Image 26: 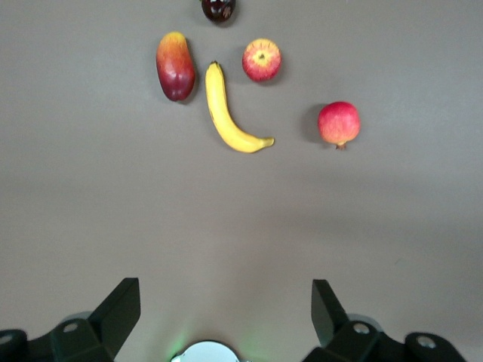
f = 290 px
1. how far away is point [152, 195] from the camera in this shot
62.9 cm
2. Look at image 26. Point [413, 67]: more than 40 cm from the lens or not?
yes
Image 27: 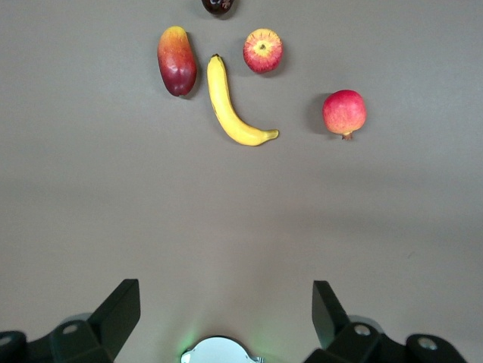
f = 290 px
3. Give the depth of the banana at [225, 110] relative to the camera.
55.1 cm
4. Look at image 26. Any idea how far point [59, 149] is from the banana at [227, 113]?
37.1 cm
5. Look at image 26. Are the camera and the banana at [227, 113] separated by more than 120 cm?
no
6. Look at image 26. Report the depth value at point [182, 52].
52.4 cm
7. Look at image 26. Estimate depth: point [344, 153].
59.3 cm
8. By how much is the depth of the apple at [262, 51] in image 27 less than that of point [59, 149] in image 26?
11.5 cm
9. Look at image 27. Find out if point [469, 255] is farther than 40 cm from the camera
yes
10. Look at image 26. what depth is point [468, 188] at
59.7 cm
